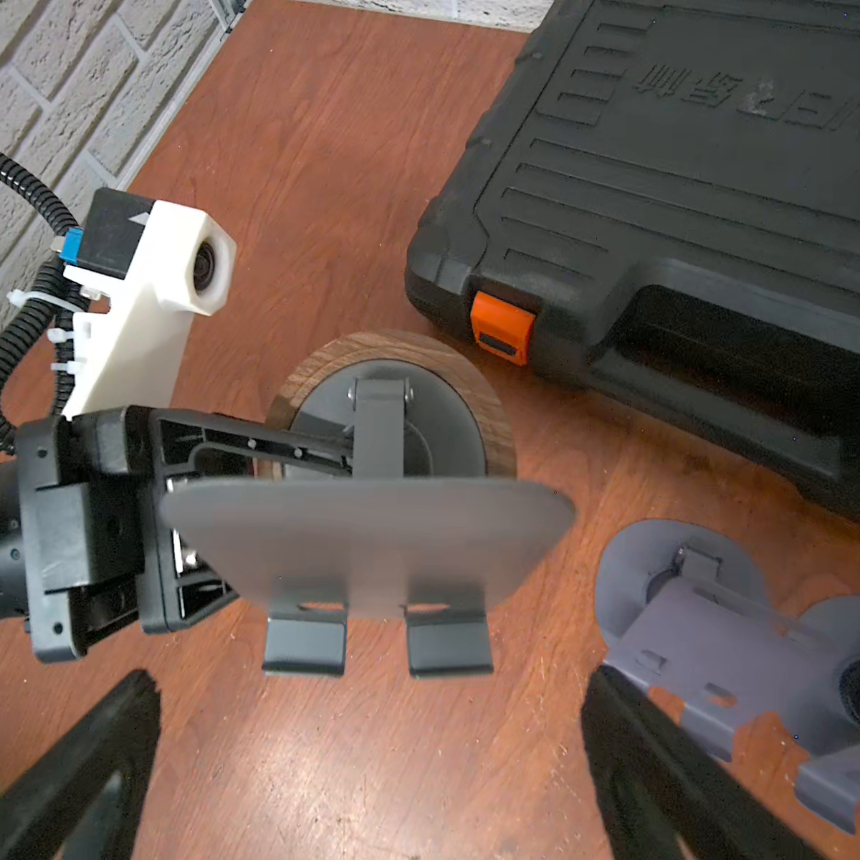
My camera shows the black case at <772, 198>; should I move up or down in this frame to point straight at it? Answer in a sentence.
Going by the hand-eye camera, the hand must shift toward the black case at <772, 198> up.
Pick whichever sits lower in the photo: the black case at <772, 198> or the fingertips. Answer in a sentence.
In the photo, the fingertips appear lower than the black case at <772, 198>.
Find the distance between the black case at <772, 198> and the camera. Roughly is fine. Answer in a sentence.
In camera coordinates, the black case at <772, 198> has a depth of 24 centimeters.
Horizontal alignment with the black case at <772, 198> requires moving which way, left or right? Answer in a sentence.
Compared with the jaws, the black case at <772, 198> is off to the right.
